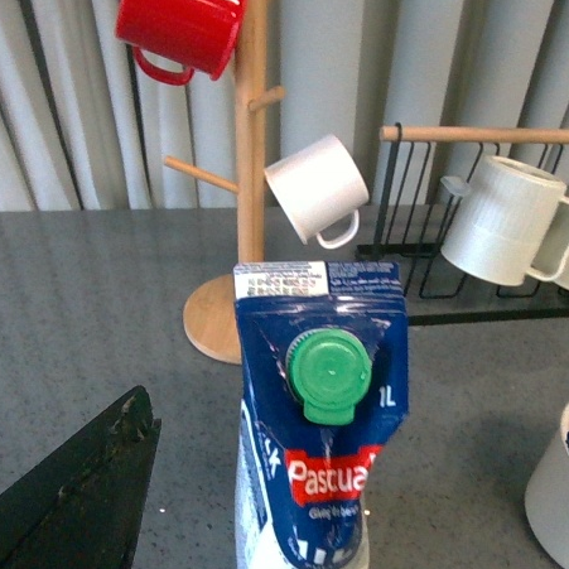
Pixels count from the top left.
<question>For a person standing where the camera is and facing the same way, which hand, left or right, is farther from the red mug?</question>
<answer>right</answer>
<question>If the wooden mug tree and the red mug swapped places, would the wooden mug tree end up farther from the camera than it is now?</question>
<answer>no</answer>
